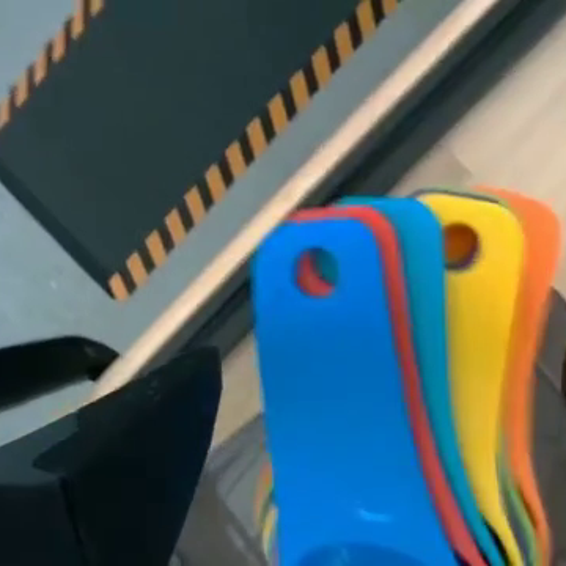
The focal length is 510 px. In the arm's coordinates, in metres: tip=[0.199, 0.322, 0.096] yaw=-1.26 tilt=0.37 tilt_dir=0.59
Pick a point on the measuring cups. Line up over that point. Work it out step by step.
Measuring cups: pixel (395, 378)
Where the gripper would land: (398, 376)
Error right in the image ≈ -0.001 m
Error up in the image ≈ -0.001 m
Image right, in the arm's axes = (cos(yaw), sin(yaw)) = (cos(-1.26), sin(-1.26)) = (0.306, -0.952)
Image up, in the arm's axes = (-sin(yaw), cos(yaw)) = (0.952, 0.306)
Move = error right × image right + error up × image up = -0.001 × (0.306, -0.952) + (-0.001) × (0.952, 0.306) = (-0.001, 0.001) m
Goal = tip + move = (0.199, 0.322) + (-0.001, 0.001) = (0.198, 0.323) m
Length of the move = √((-0.001)² + 0.001²) = 0.001 m
Lined up before moving (within 0.02 m)? 0.001 < 0.02, so yes
